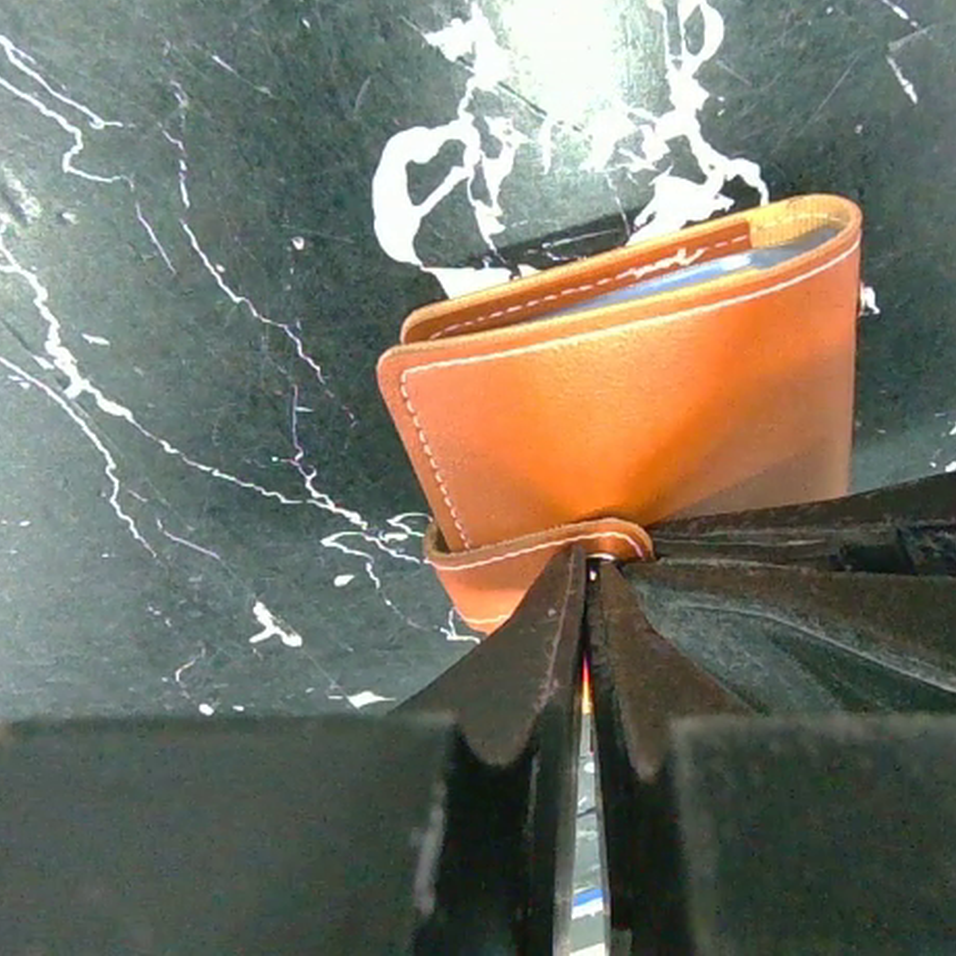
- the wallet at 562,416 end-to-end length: 0.074 metres
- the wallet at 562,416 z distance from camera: 0.127 metres
